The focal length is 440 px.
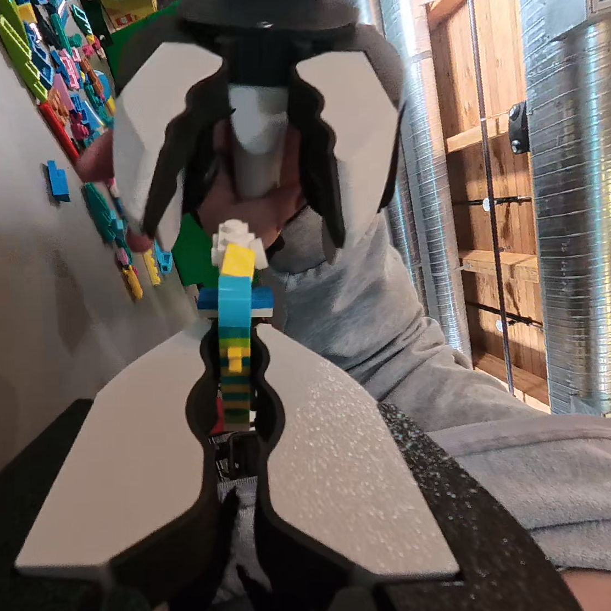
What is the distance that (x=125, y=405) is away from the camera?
0.09 m

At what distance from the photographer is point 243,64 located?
0.19 metres

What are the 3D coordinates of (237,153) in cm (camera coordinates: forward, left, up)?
(21.7, 3.4, 7.0)

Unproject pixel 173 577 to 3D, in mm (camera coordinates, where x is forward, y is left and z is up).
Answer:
(63, 21, -43)

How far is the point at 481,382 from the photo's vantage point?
375 mm

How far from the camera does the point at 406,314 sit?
0.37 metres

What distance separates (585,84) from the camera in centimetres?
257.7

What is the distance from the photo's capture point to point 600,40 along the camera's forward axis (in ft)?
8.30

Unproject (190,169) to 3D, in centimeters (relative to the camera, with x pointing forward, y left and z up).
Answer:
(18.4, 4.9, 5.4)

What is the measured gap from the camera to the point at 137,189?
0.12 metres

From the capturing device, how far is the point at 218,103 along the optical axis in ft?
0.54

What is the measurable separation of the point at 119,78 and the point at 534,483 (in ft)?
0.98

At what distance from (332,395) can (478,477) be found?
231 mm

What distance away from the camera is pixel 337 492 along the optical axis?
7.3 cm

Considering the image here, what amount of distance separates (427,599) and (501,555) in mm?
15
